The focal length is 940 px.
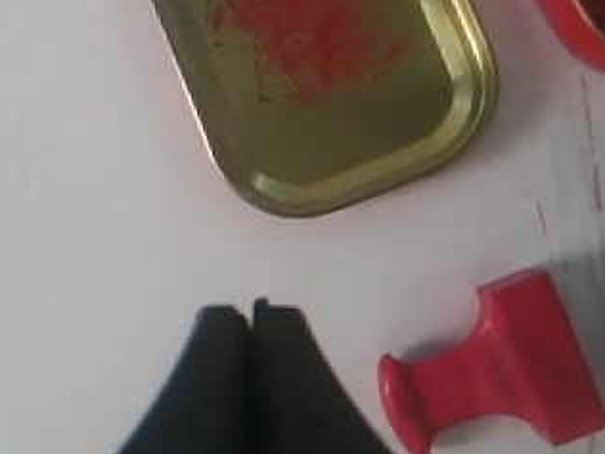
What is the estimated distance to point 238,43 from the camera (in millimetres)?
270

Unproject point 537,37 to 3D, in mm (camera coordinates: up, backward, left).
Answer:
(57, -283, -70)

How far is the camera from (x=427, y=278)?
27.3 cm

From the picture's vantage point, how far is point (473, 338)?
26.3 centimetres

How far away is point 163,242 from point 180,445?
18.2 cm

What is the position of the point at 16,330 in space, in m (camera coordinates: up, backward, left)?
(-0.028, -0.258, 0.078)

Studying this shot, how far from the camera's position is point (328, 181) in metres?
0.269

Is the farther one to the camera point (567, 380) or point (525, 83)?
point (525, 83)

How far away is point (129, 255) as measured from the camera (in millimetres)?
263

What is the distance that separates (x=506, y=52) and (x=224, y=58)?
0.275 ft

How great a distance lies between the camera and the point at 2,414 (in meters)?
0.256

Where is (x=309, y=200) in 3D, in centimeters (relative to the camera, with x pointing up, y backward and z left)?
(0.8, -26.7, -0.2)

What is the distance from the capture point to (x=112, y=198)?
0.263 meters

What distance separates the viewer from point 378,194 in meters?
0.268

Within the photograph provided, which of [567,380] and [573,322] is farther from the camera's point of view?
[573,322]

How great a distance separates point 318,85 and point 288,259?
0.051 metres

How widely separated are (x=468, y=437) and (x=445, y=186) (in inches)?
2.72

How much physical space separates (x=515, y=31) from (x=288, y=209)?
8.8 centimetres

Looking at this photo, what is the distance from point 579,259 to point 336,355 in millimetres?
75

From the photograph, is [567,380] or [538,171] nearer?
[567,380]

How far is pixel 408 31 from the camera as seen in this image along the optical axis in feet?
0.906
